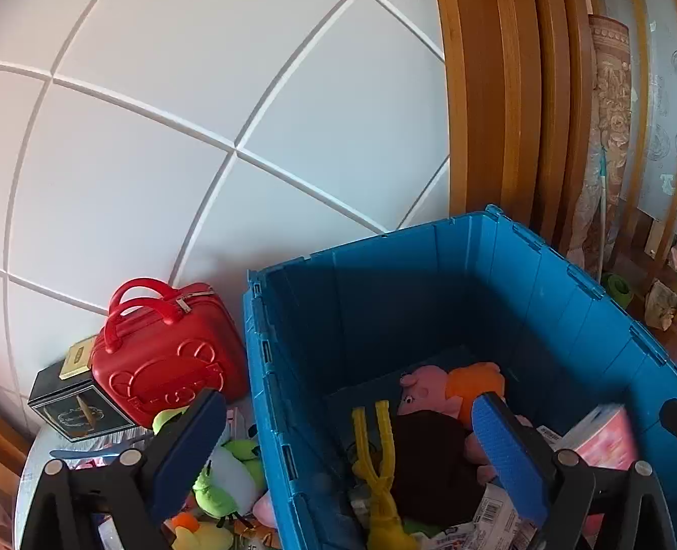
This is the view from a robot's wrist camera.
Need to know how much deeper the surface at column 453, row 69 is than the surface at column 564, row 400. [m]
about 0.14 m

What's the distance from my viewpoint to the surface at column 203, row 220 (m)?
about 0.53 m

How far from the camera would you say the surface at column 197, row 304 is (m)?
about 0.47 m

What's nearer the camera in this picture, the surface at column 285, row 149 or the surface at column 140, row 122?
the surface at column 140, row 122

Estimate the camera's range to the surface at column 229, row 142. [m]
about 0.48 m

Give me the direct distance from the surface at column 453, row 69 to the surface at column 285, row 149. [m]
about 0.35 m

